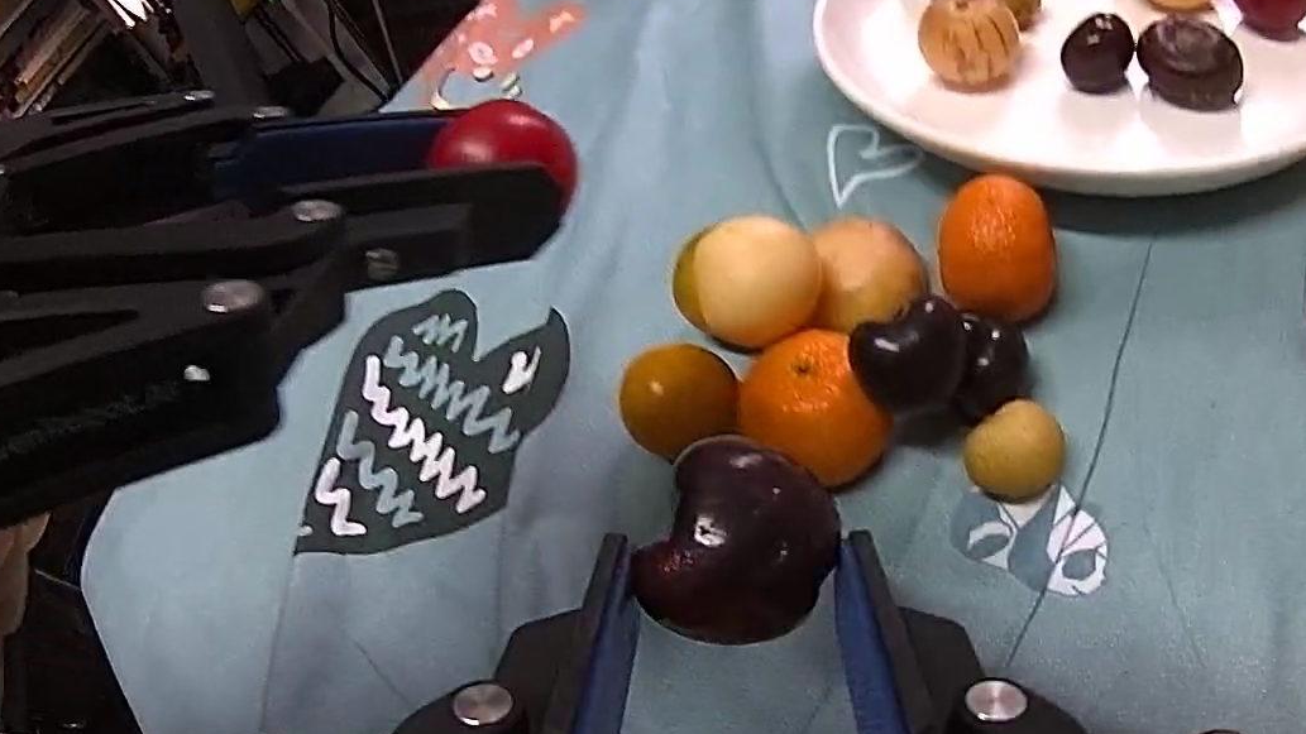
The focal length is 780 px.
Where along the depth axis is the small yellow fruit at column 1015, row 450, counting from the camera?
Approximately 7.7 inches.
Width across the small yellow fruit at column 1015, row 450, please.
About 1.1 inches across.
